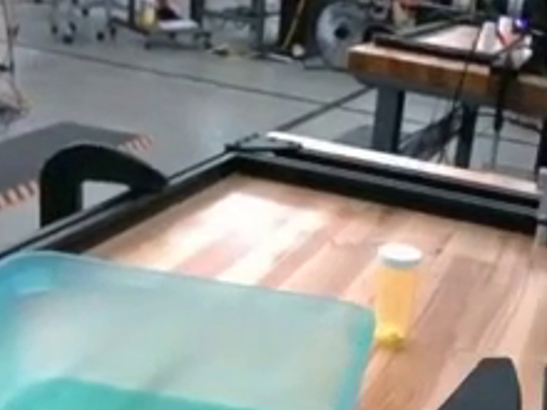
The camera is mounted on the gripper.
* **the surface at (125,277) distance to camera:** 17.1 inches
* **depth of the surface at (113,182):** 27.6 inches
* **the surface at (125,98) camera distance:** 180.9 inches
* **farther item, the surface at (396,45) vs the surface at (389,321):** The surface at (396,45)
